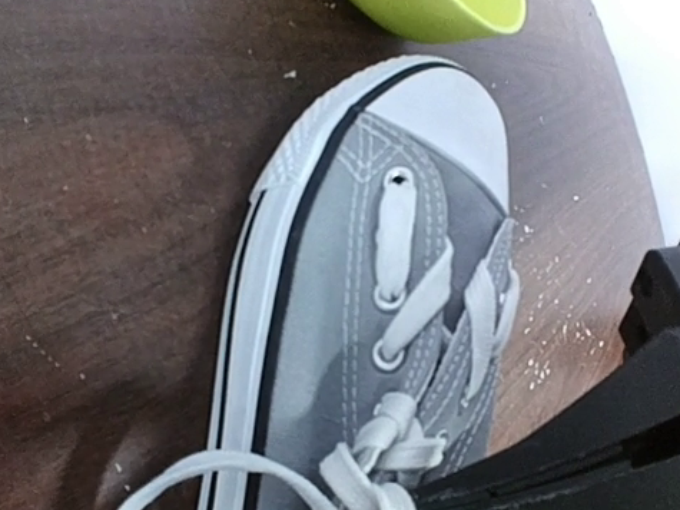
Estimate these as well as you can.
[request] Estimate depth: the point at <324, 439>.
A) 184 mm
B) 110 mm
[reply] B) 110 mm
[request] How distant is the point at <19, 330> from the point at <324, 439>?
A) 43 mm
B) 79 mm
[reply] B) 79 mm
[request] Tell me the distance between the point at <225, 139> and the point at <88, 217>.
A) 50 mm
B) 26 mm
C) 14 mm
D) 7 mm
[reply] A) 50 mm
